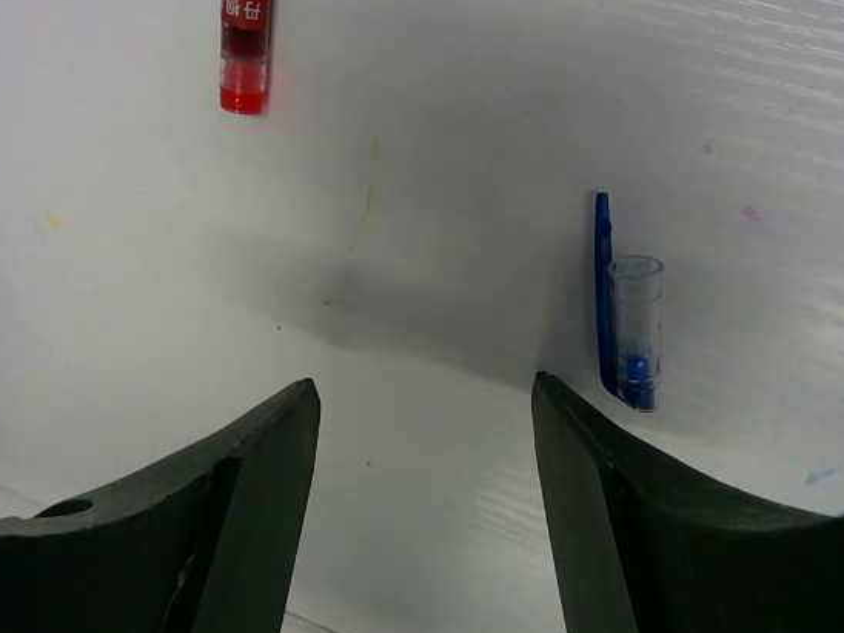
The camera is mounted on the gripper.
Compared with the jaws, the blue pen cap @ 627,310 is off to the right.
